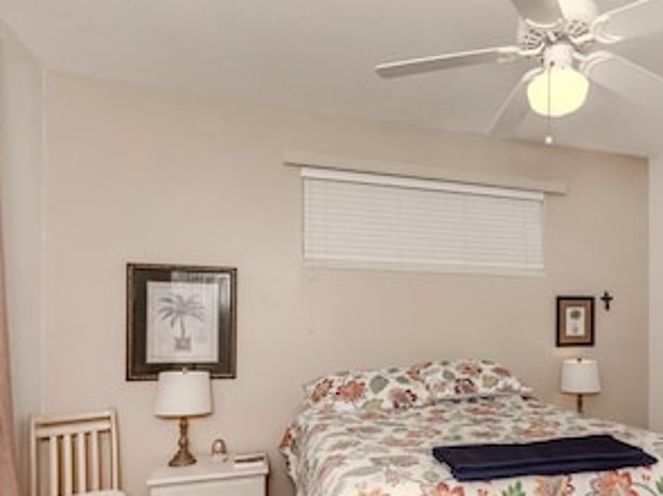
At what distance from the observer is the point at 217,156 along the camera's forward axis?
149 inches

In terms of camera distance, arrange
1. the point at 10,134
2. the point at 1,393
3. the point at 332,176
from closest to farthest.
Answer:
1. the point at 1,393
2. the point at 10,134
3. the point at 332,176

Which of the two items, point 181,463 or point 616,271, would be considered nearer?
point 181,463

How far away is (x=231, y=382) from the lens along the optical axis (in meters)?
3.60

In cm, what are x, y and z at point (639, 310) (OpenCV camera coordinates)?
(241, 48, 412)

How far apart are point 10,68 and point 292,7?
1.40 m

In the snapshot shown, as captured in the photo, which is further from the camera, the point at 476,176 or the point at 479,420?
the point at 476,176

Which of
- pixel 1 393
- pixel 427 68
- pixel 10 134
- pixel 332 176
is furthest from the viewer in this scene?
pixel 332 176

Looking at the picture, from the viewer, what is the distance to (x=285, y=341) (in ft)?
12.1

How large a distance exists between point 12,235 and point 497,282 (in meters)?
2.71

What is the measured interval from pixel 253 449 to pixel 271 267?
43.5 inches

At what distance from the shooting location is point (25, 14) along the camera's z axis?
3133 millimetres

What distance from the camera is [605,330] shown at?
4038mm

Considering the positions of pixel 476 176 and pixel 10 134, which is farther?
pixel 476 176

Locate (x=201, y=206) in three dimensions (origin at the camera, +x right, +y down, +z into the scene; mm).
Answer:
(-692, -207, 3734)

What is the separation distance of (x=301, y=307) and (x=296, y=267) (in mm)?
253

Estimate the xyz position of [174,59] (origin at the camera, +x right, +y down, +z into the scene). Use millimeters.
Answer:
(-730, -925, 3409)

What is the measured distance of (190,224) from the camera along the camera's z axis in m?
3.71

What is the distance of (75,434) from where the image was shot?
3301 millimetres

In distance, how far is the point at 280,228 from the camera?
12.4ft

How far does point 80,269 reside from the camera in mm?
3597

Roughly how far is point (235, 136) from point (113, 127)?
2.06 feet

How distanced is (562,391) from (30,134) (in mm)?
3426
